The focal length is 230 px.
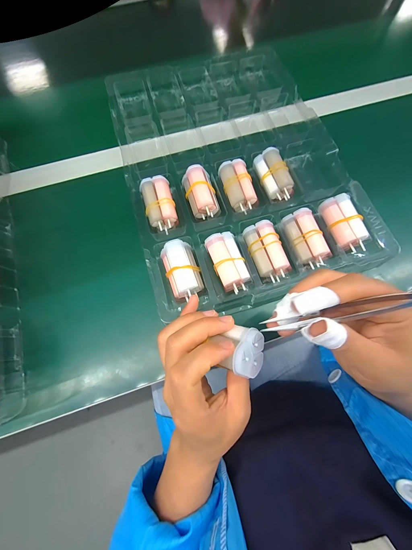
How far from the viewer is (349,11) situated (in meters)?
1.190

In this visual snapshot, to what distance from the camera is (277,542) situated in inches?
6.29

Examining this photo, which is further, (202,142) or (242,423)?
(202,142)

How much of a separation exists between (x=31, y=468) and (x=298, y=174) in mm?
1114

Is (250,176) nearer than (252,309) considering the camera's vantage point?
No

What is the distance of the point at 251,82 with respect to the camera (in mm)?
390

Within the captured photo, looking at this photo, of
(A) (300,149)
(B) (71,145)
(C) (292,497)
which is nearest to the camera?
(C) (292,497)

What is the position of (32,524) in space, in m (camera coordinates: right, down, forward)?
(-0.525, 0.754, 0.697)

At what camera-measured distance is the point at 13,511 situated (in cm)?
71.2

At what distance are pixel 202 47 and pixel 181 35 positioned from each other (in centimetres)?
12.6

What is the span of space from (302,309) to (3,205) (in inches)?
15.40

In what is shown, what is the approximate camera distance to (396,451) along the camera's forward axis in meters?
0.174

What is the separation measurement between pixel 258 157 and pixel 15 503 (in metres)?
1.163

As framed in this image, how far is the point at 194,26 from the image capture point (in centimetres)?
121.2

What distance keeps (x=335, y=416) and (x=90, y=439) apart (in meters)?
0.881

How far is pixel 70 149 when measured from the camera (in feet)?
6.619

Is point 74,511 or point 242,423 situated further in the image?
point 74,511

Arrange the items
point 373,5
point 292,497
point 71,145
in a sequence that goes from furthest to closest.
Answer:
point 71,145, point 373,5, point 292,497

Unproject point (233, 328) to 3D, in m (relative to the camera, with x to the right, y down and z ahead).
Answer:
(0.022, 0.042, 0.179)

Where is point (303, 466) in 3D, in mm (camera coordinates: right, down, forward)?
(81, 159, 192)

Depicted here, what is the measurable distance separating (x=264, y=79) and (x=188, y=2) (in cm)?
124.0

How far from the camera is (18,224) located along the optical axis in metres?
0.307

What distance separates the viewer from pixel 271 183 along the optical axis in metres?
0.296
